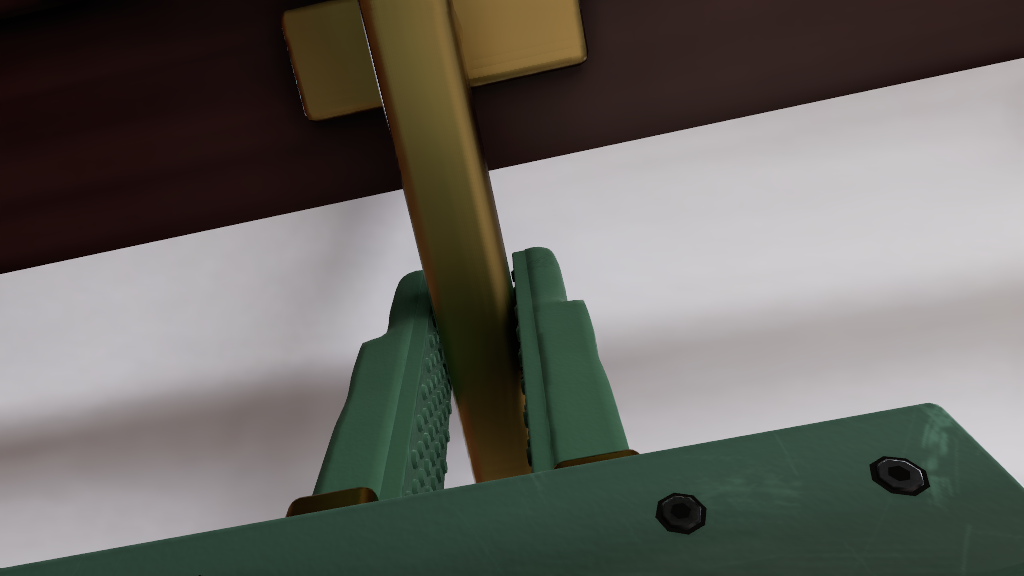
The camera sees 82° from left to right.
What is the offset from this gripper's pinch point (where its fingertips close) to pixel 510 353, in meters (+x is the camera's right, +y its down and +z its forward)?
(0.007, 0.013, -0.025)

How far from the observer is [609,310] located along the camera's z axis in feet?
0.548

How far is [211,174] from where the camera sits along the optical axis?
0.561 feet

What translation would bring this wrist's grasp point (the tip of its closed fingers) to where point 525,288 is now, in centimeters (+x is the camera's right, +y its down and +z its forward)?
(1.0, -0.1, -2.3)

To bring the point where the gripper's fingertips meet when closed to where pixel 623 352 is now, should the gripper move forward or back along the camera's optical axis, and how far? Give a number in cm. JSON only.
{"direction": "forward", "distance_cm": 2.0}

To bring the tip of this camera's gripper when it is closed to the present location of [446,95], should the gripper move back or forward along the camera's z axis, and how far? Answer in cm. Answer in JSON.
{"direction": "back", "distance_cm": 3.7}

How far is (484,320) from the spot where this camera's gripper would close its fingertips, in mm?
28

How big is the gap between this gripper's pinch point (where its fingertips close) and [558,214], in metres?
0.034

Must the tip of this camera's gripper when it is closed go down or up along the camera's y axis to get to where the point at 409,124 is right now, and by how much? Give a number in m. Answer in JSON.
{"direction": "up", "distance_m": 0.034}

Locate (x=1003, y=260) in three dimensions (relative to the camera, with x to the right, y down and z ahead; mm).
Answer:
(136, -8, 163)

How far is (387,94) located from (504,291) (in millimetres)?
46

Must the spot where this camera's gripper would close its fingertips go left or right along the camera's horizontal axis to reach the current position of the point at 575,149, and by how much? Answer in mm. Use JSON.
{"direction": "right", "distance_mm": 26}

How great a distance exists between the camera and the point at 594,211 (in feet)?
0.549

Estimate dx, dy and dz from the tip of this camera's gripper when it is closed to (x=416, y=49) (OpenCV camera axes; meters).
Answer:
(-0.011, -0.047, -0.039)

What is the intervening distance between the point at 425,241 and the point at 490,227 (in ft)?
0.045

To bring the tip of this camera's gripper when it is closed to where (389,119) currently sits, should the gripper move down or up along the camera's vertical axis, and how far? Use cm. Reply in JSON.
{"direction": "up", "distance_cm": 3.5}

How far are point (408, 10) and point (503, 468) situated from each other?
0.097m

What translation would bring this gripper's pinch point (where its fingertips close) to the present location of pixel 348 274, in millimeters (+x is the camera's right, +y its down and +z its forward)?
(-40, -5, 18)

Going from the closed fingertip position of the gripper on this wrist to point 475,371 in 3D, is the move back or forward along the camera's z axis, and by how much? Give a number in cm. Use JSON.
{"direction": "back", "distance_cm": 2.5}

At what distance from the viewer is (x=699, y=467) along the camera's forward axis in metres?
0.061
